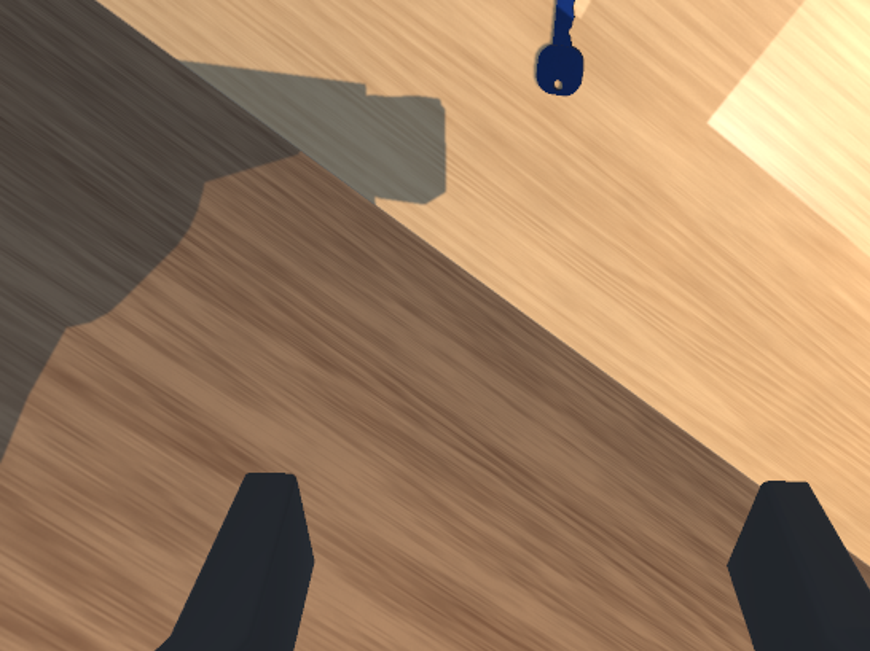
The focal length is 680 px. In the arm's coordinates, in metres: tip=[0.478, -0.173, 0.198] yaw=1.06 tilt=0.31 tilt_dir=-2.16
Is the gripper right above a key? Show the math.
Key: at (561, 56)
Where the gripper would land: (660, 141)
Offset right in the image ≈ -0.043 m
Offset up in the image ≈ 0.028 m
Image right, in the arm's axes = (cos(yaw), sin(yaw)) = (cos(1.06), sin(1.06)) = (0.489, 0.872)
Image up, in the arm's axes = (-sin(yaw), cos(yaw)) = (-0.872, 0.489)
Move = offset right × image right + offset up × image up = -0.043 × (0.489, 0.872) + 0.028 × (-0.872, 0.489) = (-0.045, -0.024) m
Target = tip + move = (0.478, -0.173) + (-0.045, -0.024) = (0.433, -0.197) m
Length of the move = √((-0.045)² + (-0.024)²) = 0.051 m
Lined up (within 0.02 m)? 0.051 ≥ 0.02, so no
